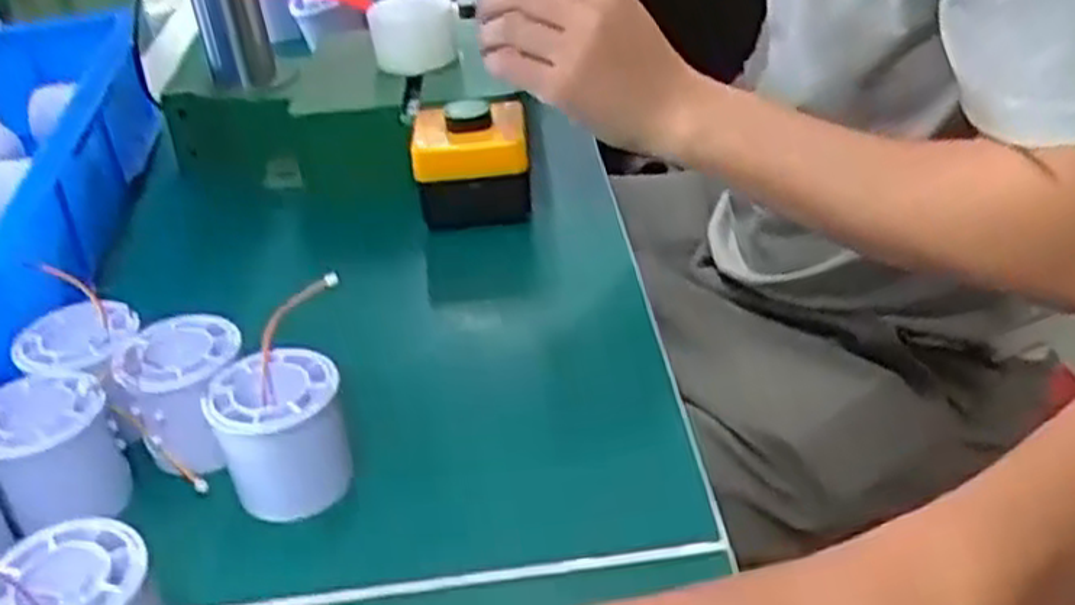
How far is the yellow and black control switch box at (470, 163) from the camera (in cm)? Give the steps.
Edge pixels: (467, 99), (467, 228)
Physical size ≈ 8.1 cm
Size in the image = 228 - 99 = 129 px
Focal length ≈ 1040 px
Distance = focal length · physical size / size in the image = 1040 · 8.1 / 129 = 65.3 cm
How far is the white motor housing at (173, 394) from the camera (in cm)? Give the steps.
Edge pixels: (198, 313), (198, 474)
Physical size ≈ 7.3 cm
Size in the image = 474 - 313 = 161 px
Distance = focal length · physical size / size in the image = 1040 · 7.3 / 161 = 47.2 cm
